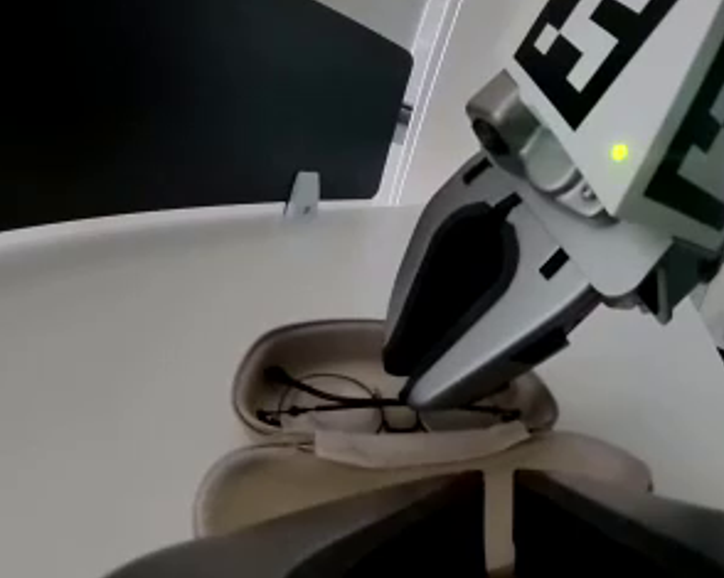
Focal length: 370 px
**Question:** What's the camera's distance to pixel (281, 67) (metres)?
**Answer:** About 0.392 m.

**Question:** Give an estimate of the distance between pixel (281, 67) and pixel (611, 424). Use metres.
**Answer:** Just about 0.469 m.

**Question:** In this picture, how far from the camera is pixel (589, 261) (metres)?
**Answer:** Its depth is about 0.103 m.

